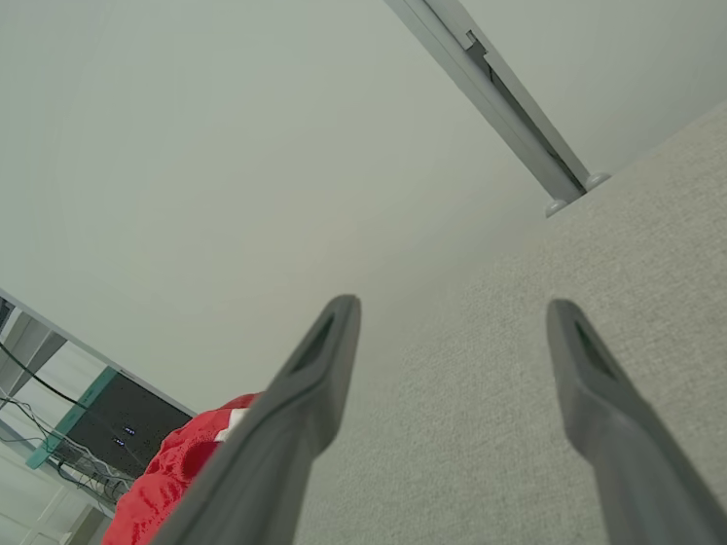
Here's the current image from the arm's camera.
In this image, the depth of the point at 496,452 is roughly ten inches.
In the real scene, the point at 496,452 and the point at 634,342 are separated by four inches, point to point.
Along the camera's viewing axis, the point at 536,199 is twenty-seven inches out.
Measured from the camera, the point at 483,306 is fifteen inches away.
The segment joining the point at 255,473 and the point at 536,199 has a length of twenty-seven inches.
